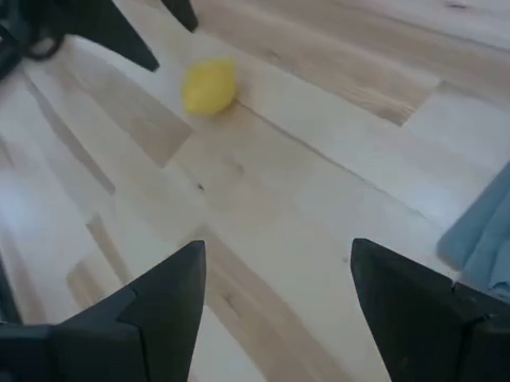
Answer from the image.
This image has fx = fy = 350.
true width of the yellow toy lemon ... 1.7 inches.
